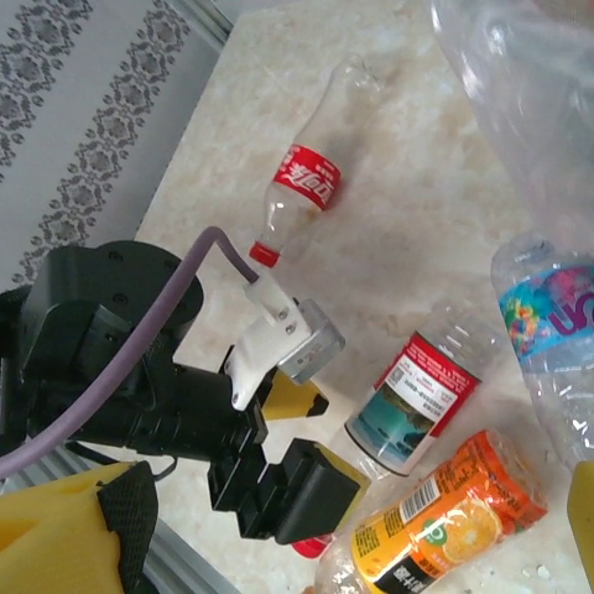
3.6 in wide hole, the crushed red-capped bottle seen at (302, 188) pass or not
yep
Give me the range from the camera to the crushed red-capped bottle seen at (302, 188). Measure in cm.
49.5 cm
